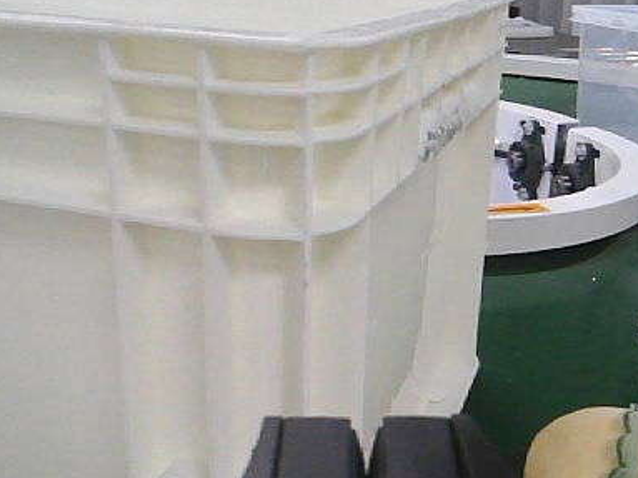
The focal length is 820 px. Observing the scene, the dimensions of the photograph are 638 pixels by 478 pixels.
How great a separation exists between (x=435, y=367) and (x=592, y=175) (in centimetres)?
61.8

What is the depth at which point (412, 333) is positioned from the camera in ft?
1.221

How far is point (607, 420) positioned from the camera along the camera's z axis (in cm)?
31.6

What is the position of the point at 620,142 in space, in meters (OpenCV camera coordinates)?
(0.357, -0.114, 0.962)

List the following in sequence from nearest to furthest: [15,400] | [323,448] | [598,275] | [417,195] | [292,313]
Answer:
[323,448] < [292,313] < [15,400] < [417,195] < [598,275]

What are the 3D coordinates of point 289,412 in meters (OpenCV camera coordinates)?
(-0.008, 0.047, 0.222)

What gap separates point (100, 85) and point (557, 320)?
0.439 metres

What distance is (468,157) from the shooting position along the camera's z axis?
41.9 cm

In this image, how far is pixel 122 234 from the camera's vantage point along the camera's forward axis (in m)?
0.227

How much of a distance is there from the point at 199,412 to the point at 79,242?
0.059 metres

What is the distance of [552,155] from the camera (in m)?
1.071

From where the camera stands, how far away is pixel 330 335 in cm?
22.8

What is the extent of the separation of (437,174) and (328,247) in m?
0.155

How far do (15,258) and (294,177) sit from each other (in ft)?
0.308

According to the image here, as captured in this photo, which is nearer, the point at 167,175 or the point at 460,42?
the point at 167,175

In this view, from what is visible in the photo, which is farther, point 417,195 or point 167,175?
point 417,195

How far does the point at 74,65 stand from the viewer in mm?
217

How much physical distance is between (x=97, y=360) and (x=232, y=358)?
0.049 m

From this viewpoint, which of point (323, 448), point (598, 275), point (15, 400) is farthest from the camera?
point (598, 275)

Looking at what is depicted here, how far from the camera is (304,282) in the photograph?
0.213 m

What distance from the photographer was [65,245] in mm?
239

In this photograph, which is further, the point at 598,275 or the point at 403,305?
the point at 598,275

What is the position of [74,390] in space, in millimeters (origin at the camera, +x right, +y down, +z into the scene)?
(-74, 46, 256)
